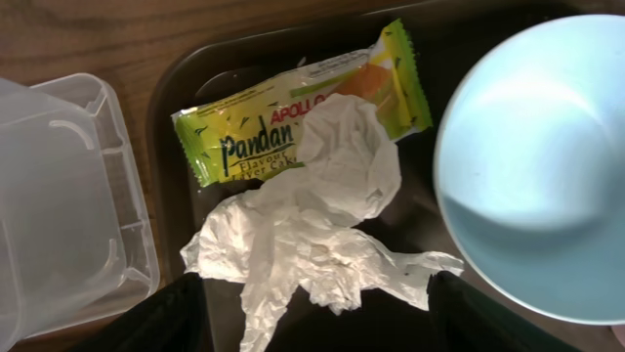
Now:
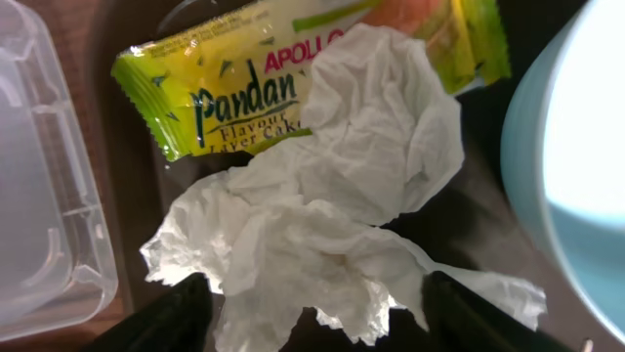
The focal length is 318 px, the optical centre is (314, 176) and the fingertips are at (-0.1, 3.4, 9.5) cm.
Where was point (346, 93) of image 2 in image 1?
[326, 139]
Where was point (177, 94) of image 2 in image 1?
[210, 140]
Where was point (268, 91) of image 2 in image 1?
[273, 136]
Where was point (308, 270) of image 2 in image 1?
[303, 259]
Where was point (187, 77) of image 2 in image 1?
[219, 128]
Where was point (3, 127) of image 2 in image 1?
[81, 164]
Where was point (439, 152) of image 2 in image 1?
[386, 176]
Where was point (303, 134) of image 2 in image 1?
[298, 166]
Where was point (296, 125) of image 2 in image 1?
[293, 160]
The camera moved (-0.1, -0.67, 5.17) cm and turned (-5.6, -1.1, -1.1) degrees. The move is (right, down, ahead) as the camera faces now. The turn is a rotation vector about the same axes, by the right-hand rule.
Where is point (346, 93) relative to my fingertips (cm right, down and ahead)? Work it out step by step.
Match in image 1: (326, 139)
Lens distortion: small
Without the rotation = (326, 139) rotated by (5.6, 1.1, 1.1) degrees = (333, 107)
Shift in y = 107 − 93 = 14 px
Pixels from centre = 107 − 176 = -69 px
Depth = (focal length × move down − pixels from centre × move ahead) ÷ shift = (318 × (-0.67) − (-69) × 5.17) ÷ 14 = (-213.06 − (-356.73)) ÷ 14 = 143.67 ÷ 14 = 10.3 cm
Right of the camera = (x − centre x) × depth ÷ focal length = (346 − 314) × 10.3 ÷ 318 = 1.0 cm
Down from the camera = (y − centre y) × depth ÷ focal length = (93 − 176) × 10.3 ÷ 318 = -2.7 cm
Offset = (right, down, depth) − fingertips = (1.0, -2.7, 10.3) − (-0.1, 3.4, 9.5) = (1.1, -6.1, 0.8) cm
Is that point where the fingertips would close? no
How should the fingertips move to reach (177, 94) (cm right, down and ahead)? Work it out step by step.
Match in image 1: (210, 140)
Lens distortion: small
Without the rotation = (210, 140) rotated by (5.6, 1.1, 1.1) degrees = (216, 106)
Shift in x = 216 − 177 = 39 px
Pixels from centre = 216 − 314 = -98 px
Depth = (focal length × move right − pixels from centre × move ahead) ÷ shift = (318 × (-0.1) − (-98) × 5.17) ÷ 39 = (-31.8 − (-506.66)) ÷ 39 = 474.86 ÷ 39 = 12.2 cm
Right of the camera = (x − centre x) × depth ÷ focal length = (177 − 314) × 12.2 ÷ 318 = -5.3 cm
Down from the camera = (y − centre y) × depth ÷ focal length = (94 − 176) × 12.2 ÷ 318 = -3.1 cm
Offset = (right, down, depth) − fingertips = (-5.3, -3.1, 12.2) − (-0.1, 3.4, 9.5) = (-5.2, -6.5, 2.7) cm
Is that point where the fingertips would close? no
